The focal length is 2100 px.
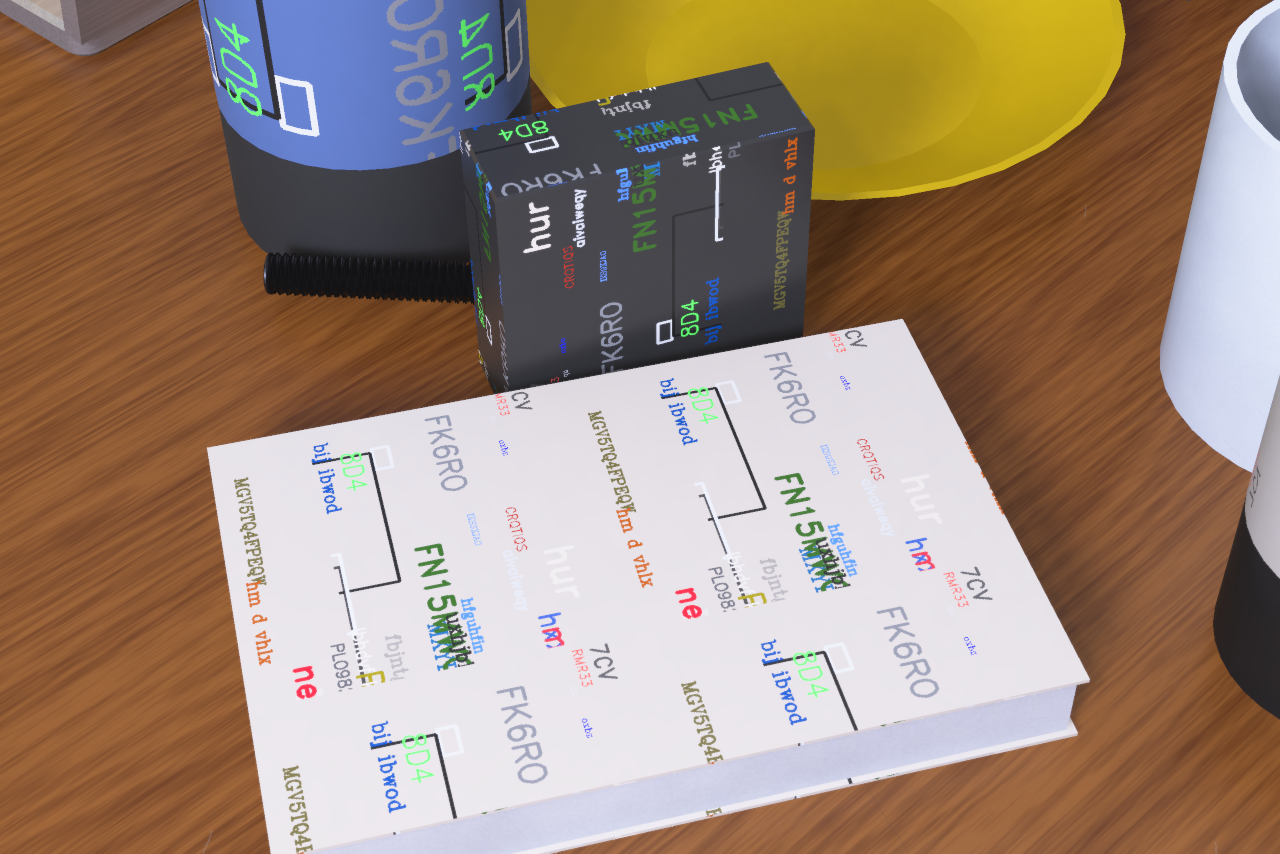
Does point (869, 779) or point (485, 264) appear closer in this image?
point (869, 779)

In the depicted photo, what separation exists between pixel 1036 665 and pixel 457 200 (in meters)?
0.212

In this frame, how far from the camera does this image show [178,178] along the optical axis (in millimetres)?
624

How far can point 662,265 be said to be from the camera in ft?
1.713

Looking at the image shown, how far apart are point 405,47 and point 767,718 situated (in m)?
0.200

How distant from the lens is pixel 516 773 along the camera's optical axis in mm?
445

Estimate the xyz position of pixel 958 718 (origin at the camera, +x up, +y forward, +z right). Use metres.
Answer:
(-0.064, 0.462, 0.070)

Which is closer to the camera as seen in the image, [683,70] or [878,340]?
[878,340]

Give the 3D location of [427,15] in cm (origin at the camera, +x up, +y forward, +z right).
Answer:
(10.4, 53.3, -5.4)

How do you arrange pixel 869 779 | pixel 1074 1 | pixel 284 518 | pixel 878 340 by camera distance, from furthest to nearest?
pixel 1074 1 > pixel 878 340 > pixel 284 518 > pixel 869 779

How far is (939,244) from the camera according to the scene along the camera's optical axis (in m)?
0.598

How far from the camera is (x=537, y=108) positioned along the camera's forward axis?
646mm

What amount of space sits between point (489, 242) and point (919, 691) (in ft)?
0.491

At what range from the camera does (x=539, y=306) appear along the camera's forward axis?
517 millimetres

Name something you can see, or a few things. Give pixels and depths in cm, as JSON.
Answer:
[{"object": "book", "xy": [628, 603], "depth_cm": 47.8}]

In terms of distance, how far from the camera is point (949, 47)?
2.164 feet

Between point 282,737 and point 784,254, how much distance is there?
17.8 cm

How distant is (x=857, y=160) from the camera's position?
61.9 cm
